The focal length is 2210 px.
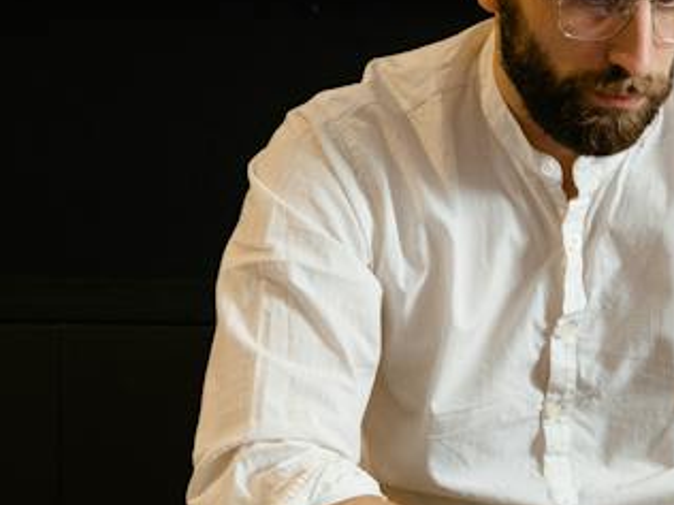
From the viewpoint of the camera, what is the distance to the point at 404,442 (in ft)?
6.70

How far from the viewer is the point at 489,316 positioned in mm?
2004

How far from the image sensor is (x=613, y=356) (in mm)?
2003

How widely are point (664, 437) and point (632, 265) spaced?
0.16 metres

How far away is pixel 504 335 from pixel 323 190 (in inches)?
8.3

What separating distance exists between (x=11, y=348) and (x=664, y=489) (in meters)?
1.10

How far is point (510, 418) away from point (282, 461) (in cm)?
28

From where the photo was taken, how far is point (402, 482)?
6.73 ft

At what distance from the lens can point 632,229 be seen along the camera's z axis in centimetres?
201

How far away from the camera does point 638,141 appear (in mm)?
1980

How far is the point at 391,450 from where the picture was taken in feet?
6.74

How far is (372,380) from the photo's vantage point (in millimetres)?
1964

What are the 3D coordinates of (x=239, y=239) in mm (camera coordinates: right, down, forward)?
(-85, -11, 1971)

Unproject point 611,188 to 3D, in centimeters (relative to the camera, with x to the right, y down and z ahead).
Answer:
(25, -6, 201)

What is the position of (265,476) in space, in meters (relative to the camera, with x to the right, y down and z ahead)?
(-0.06, 0.18, 1.78)

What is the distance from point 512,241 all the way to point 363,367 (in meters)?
0.19

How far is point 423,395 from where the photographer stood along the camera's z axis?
2021 millimetres

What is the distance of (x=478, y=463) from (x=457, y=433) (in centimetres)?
3
